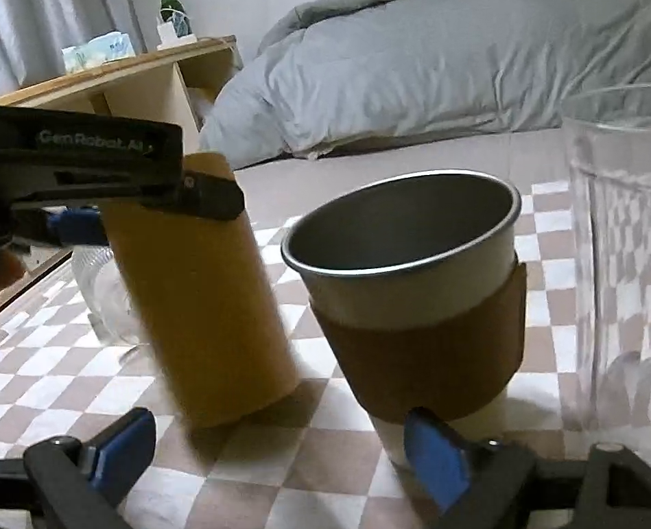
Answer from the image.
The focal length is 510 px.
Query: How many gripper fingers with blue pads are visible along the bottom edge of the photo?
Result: Two
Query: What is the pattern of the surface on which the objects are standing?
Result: Brown and white checkered
Query: Farther one, the checkered cloth at (274, 492) or the surface at (649, 324)? Use a full sentence.
Result: Between the checkered cloth at (274, 492) and the surface at (649, 324), the one lying at greater depth is the checkered cloth at (274, 492).
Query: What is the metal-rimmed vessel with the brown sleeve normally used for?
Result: Holding drinks
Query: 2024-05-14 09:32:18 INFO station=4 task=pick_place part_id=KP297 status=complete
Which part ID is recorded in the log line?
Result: KP297
